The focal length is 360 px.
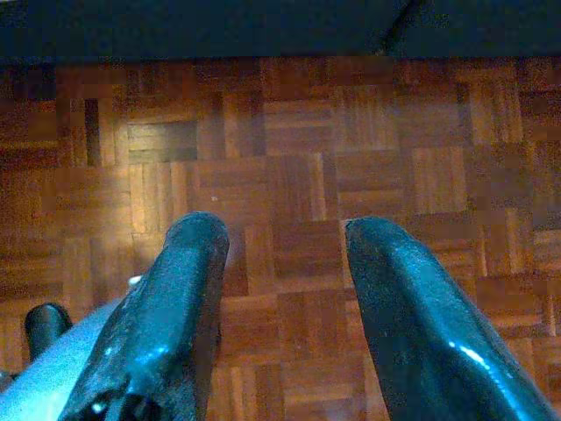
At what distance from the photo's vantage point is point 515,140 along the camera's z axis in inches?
29.02

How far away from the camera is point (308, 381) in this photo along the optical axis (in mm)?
679

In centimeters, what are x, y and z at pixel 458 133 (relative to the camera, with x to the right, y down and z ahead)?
(37.3, -14.7, 72.7)

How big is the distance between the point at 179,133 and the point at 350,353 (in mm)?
538

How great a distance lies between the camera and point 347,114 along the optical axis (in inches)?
27.88

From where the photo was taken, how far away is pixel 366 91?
713 mm

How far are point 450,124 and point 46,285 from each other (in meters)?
0.845

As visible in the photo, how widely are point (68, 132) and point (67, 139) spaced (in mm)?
14

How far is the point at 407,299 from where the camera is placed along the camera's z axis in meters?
0.064

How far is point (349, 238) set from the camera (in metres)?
0.103

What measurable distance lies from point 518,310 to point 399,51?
0.581 metres

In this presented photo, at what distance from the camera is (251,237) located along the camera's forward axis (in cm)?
67.8

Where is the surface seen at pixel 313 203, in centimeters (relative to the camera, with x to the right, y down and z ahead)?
(6.9, -0.2, 69.2)

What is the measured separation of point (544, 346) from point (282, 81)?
76.4cm

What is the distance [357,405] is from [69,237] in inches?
24.96

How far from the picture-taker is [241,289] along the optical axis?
67.4cm

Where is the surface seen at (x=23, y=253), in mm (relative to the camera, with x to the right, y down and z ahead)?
(-465, 90, 647)

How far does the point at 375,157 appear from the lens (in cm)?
70.9
